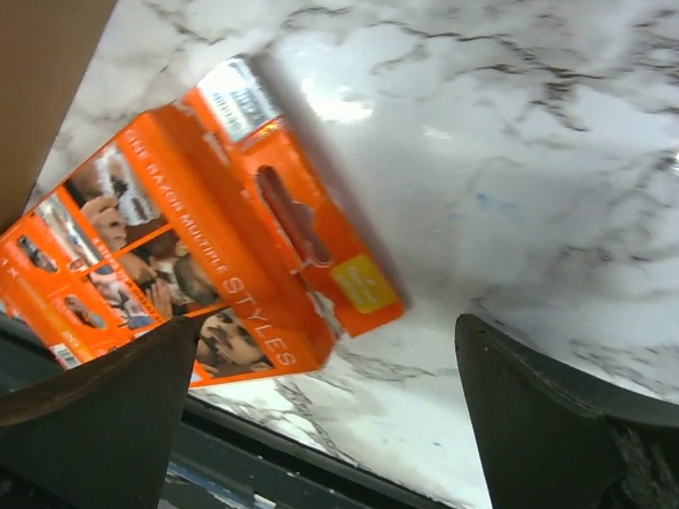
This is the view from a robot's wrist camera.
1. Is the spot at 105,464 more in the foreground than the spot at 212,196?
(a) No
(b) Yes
b
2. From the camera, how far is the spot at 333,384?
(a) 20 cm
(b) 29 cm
a
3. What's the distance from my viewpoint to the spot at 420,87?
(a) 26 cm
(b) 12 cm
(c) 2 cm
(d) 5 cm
b
